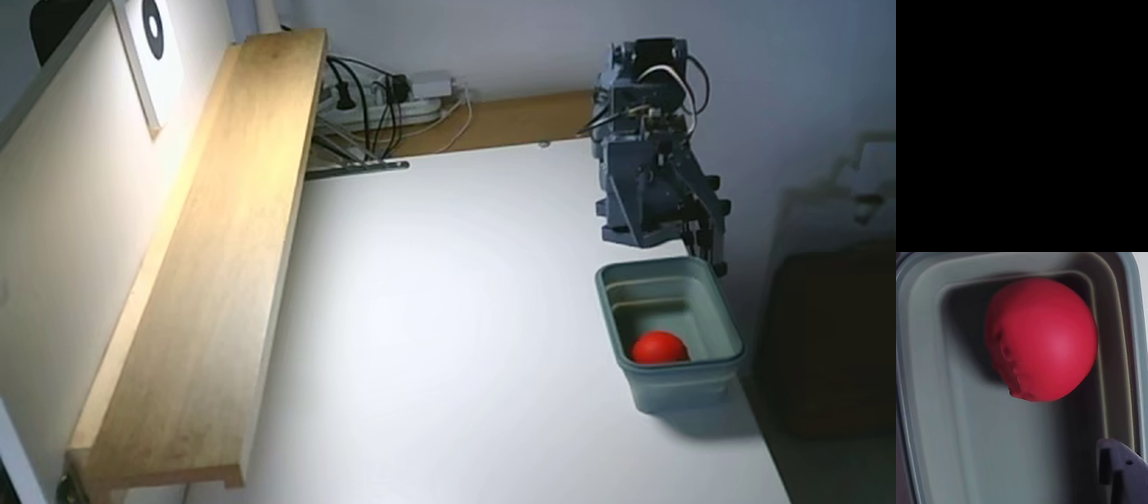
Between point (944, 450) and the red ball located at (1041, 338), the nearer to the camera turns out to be the red ball located at (1041, 338).
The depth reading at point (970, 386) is 10.8 in.
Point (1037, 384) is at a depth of 8.8 in.
